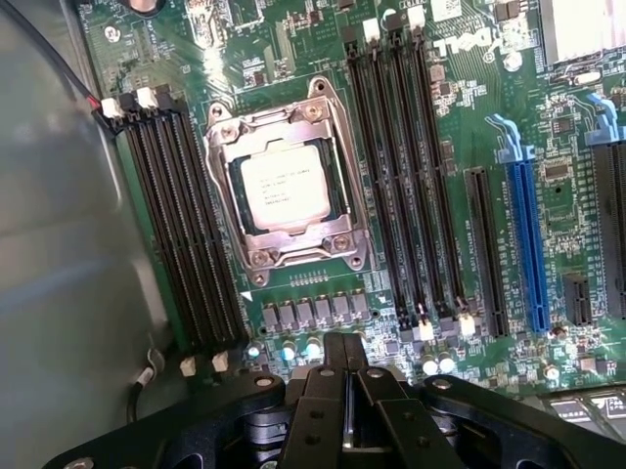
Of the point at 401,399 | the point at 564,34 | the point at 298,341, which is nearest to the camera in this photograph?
the point at 401,399

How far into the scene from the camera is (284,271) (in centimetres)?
21.8

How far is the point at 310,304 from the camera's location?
0.714ft

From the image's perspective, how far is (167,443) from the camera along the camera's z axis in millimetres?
76

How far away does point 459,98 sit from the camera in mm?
189

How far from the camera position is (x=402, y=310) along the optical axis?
20.7cm

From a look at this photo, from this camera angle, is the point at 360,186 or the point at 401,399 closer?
the point at 401,399

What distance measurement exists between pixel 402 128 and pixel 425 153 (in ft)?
0.057

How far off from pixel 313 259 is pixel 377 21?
0.119 m

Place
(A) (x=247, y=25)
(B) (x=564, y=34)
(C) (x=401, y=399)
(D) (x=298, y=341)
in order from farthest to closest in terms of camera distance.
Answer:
(D) (x=298, y=341) → (A) (x=247, y=25) → (B) (x=564, y=34) → (C) (x=401, y=399)

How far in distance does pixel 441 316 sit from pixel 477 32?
0.456 feet

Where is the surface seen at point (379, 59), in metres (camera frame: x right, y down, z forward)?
(0.032, -0.087, 0.186)

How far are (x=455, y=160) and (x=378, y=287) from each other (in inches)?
3.09

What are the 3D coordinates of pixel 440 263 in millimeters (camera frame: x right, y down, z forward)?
(68, 13, 205)

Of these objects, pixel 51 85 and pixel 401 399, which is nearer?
pixel 401 399

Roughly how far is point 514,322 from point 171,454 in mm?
191

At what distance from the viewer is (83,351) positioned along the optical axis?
0.568ft

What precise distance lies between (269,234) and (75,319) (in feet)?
0.325

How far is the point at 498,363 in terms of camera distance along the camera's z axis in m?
0.214

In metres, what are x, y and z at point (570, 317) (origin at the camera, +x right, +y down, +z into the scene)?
(0.135, 0.041, 0.199)

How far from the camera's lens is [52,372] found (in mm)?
156

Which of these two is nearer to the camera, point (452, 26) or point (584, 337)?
point (452, 26)

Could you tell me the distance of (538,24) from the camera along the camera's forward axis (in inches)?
7.03
